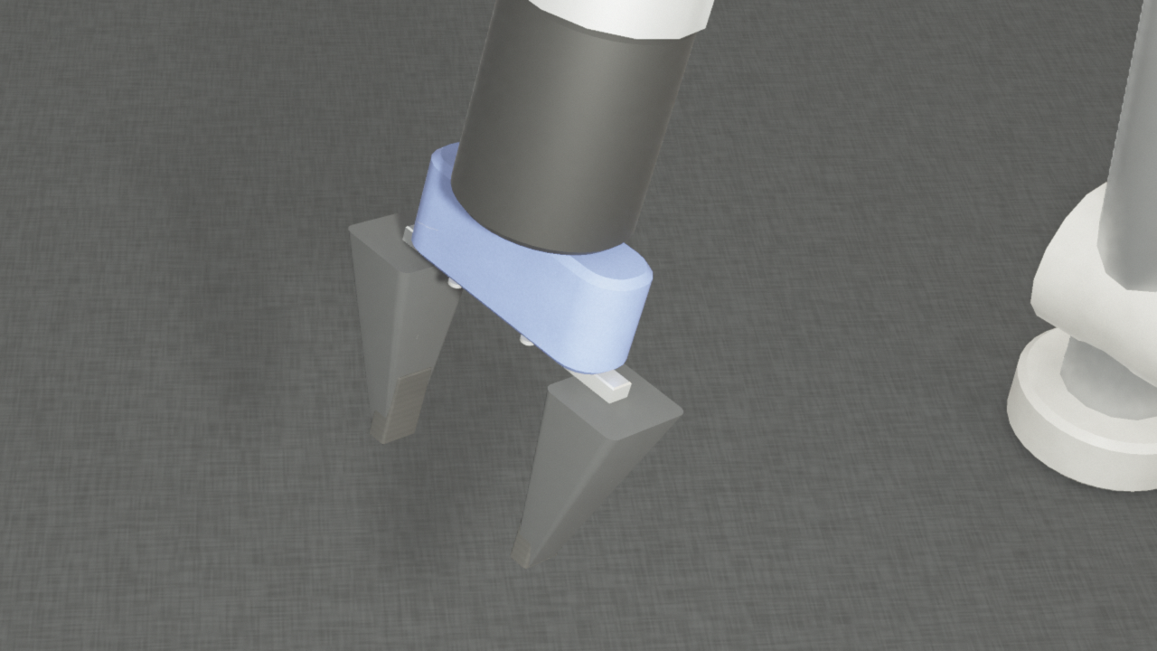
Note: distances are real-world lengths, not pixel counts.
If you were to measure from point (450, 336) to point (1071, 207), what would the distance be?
423 millimetres

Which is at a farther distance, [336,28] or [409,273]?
[336,28]

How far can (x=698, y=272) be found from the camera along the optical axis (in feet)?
4.09

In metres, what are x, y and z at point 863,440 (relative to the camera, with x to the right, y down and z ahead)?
(0.156, 0.063, 1.142)

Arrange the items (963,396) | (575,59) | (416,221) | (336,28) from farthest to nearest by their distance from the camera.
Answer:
(336,28)
(963,396)
(416,221)
(575,59)

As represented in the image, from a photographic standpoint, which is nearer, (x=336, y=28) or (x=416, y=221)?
(x=416, y=221)

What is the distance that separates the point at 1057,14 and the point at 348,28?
1.688 feet

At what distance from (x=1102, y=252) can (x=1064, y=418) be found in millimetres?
97

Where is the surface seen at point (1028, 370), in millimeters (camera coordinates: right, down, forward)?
(247, 25, 1146)

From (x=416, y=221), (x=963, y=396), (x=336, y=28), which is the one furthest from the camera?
(x=336, y=28)

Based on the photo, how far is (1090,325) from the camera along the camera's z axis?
1091 millimetres

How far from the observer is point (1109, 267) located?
3.514 ft

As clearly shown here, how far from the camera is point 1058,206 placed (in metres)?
1.33

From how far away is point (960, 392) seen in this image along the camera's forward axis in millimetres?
1181

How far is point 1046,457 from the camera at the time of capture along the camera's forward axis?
1.13 metres

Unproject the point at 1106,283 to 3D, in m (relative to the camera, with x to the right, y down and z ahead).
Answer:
(0.272, -0.022, 1.075)

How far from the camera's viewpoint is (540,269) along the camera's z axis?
0.63 m

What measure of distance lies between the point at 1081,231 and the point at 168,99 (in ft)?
1.94

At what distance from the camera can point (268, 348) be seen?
115.9cm

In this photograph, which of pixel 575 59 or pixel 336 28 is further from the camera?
pixel 336 28

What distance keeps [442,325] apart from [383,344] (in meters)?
0.02

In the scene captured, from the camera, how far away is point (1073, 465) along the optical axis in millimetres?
1122

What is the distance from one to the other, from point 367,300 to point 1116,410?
56.1cm
